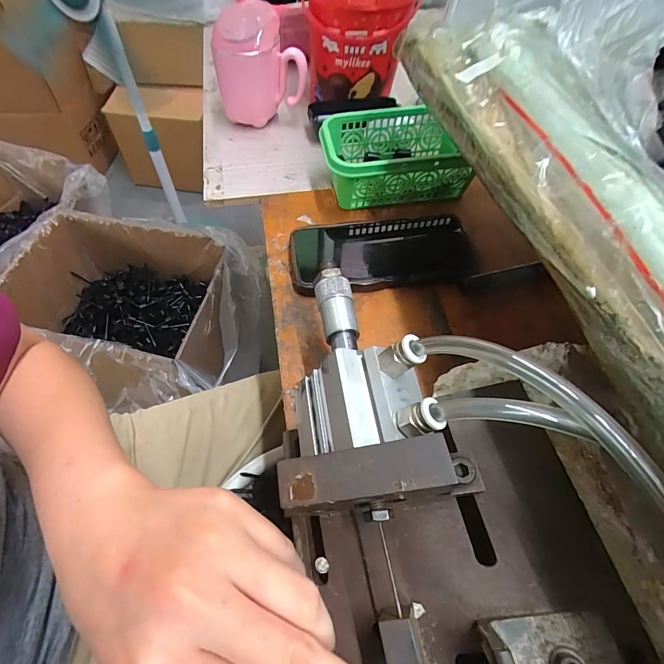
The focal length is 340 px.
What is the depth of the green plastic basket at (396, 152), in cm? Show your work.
Endpoints: (331, 185), (472, 170)
True span: about 14.9 cm
Span in the image = sqrt((472 - 331)^2 + (185 - 170)^2) = 142 px
Depth = focal length * true span / span in the image = 340 * 14.9 / 142 = 35.7 cm
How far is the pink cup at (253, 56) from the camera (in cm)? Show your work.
Endpoints: (259, 0), (259, 128)
True span: about 15.6 cm
Span in the image = 128 - 0 = 128 px
Depth = focal length * true span / span in the image = 340 * 15.6 / 128 = 41.4 cm
